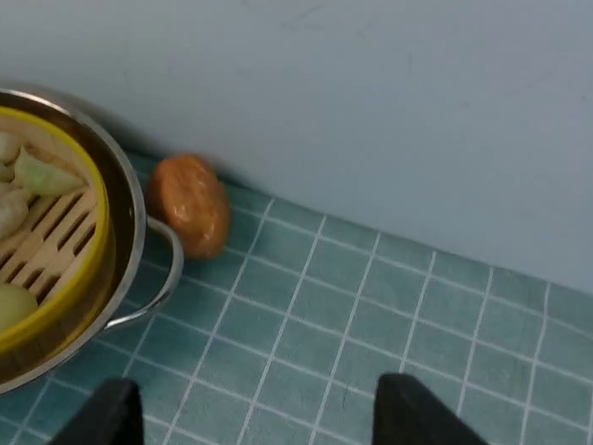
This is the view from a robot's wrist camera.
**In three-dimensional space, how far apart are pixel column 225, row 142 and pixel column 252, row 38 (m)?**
Just about 0.119 meters.

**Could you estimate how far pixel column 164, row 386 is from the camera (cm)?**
It's about 54.8 centimeters away.

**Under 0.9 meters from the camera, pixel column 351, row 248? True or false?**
True

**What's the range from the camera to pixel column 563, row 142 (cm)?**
Around 52.0 centimeters.

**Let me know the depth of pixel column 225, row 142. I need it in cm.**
Somewhere near 61.6 centimeters.

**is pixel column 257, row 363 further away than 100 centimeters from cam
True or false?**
False

